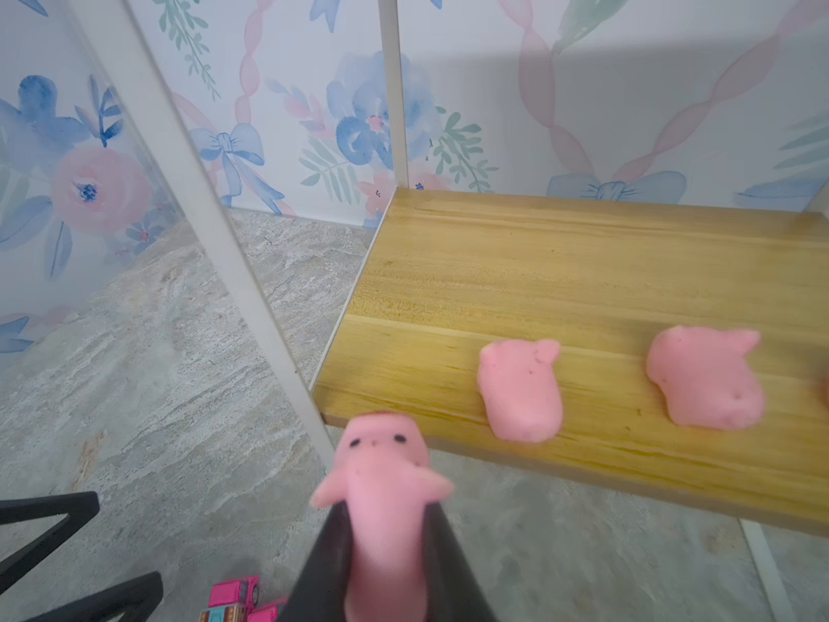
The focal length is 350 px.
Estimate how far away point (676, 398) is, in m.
0.142
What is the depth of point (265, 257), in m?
0.522
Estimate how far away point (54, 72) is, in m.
0.465
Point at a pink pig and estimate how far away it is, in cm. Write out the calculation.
Location: (704, 379)
Edges: (704, 426), (707, 327)
Size in the image = sqrt((707 - 704)^2 + (426 - 327)^2) = 99 px
True size ≈ 3.8 cm
Distance = focal length * true size / size in the image = 350 * 3.8 / 99 = 13.4 cm
